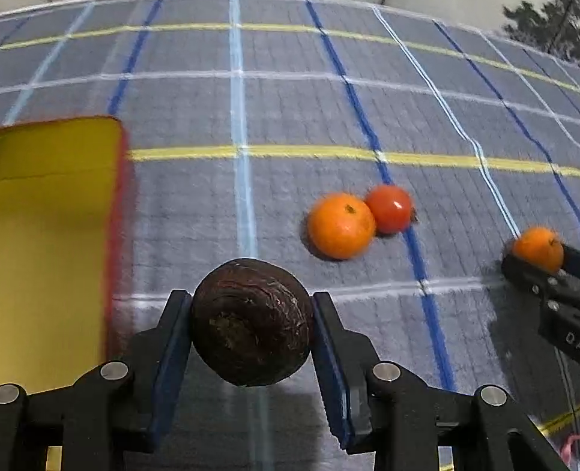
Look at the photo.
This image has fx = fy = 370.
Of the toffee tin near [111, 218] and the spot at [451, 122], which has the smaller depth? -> toffee tin near [111, 218]
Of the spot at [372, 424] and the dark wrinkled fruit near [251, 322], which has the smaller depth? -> spot at [372, 424]
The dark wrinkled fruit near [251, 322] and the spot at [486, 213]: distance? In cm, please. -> 22.8
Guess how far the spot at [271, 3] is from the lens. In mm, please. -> 424
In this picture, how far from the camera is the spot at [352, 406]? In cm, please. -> 7.1
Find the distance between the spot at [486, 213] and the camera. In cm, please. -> 25.6
